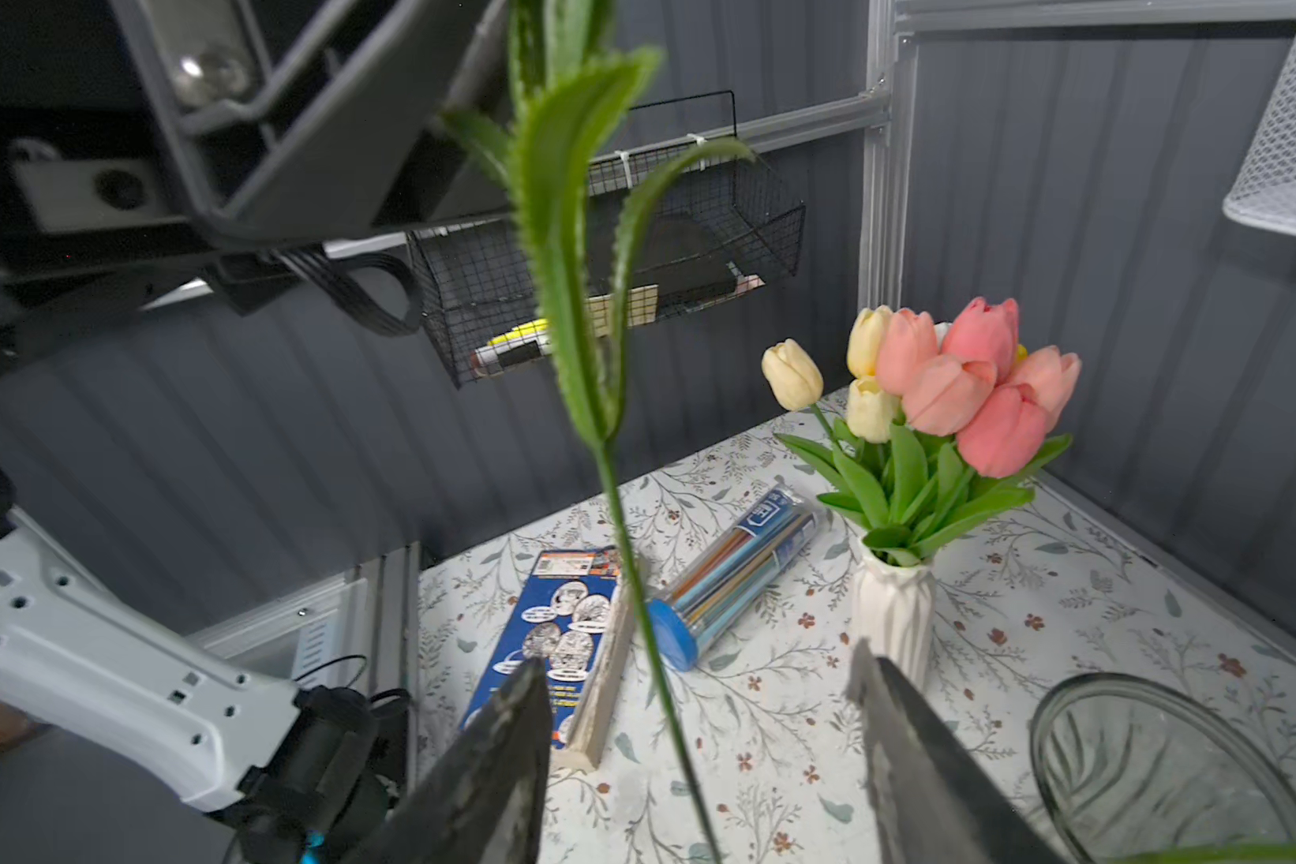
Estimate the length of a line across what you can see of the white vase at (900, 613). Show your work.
True size ≈ 5.6 cm
Edges: (852, 612), (932, 615)
Apparent size = √((932 − 852)² + (615 − 612)²) = 80 px
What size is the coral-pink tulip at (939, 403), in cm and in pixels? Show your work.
True size ≈ 3.8 cm
Edges: (920, 431), (968, 362)
Apparent size = √((968 − 920)² + (431 − 362)²) = 84 px
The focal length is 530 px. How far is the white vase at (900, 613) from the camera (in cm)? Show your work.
Depth = focal length × true size ÷ apparent size = 530 × 5.6 ÷ 80 = 37.1 cm
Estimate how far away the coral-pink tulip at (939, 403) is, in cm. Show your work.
Depth = focal length × true size ÷ apparent size = 530 × 3.8 ÷ 84 = 24.0 cm
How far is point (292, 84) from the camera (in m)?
0.065
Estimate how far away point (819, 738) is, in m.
0.451
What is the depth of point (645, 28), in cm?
53.9
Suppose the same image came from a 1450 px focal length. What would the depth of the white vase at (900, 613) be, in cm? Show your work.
Depth = focal length × true size ÷ apparent size = 1450 × 5.6 ÷ 80 = 101.5 cm
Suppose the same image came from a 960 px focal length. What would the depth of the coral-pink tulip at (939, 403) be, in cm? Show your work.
Depth = focal length × true size ÷ apparent size = 960 × 3.8 ÷ 84 = 43.4 cm
